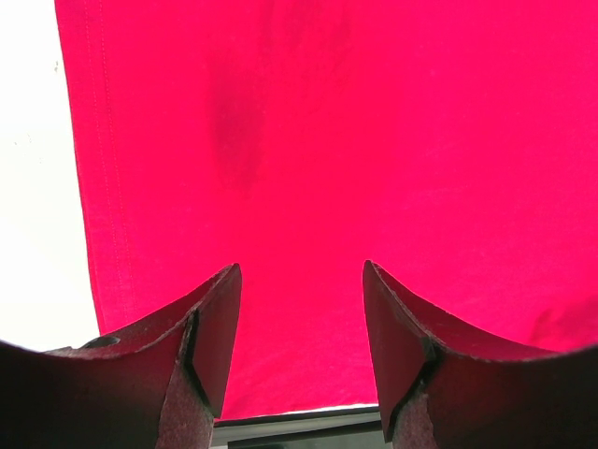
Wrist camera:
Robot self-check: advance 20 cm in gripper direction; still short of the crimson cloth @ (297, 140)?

no

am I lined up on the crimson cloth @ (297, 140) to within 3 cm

yes

